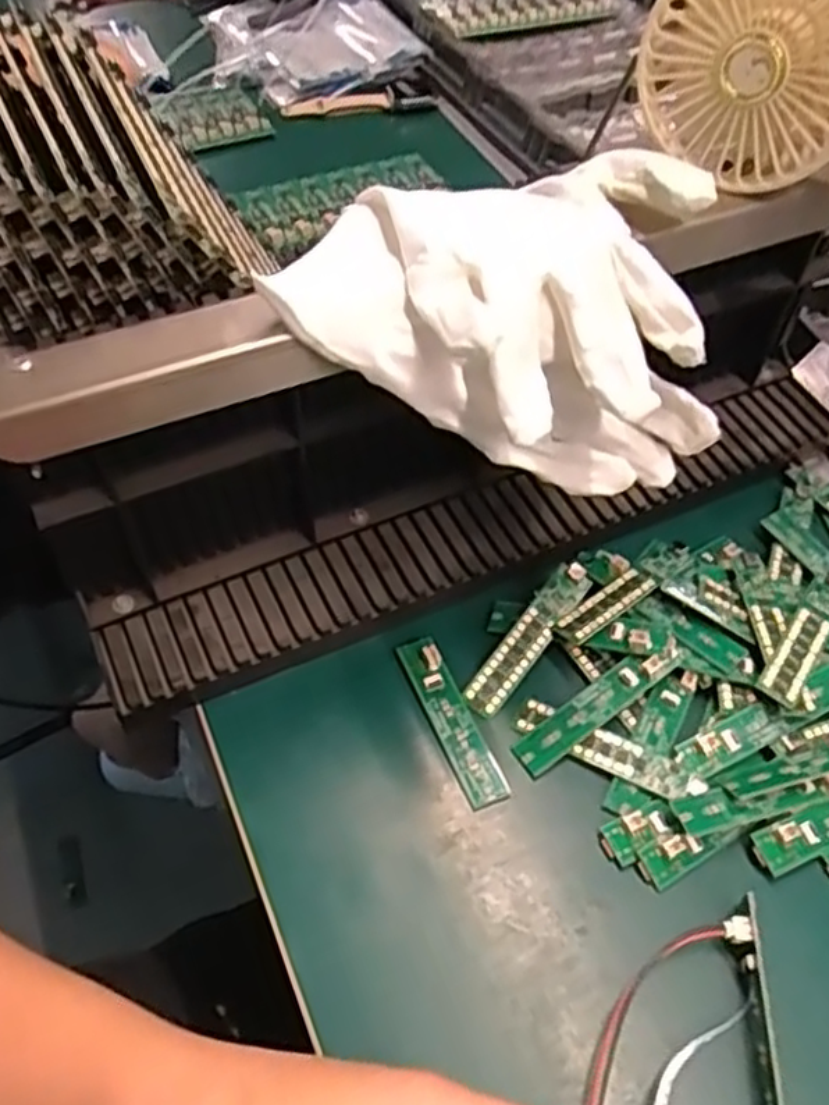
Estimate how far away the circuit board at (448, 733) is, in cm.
39.0
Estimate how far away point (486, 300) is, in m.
0.299
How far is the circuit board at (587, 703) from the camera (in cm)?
38.8
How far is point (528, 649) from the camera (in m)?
0.407
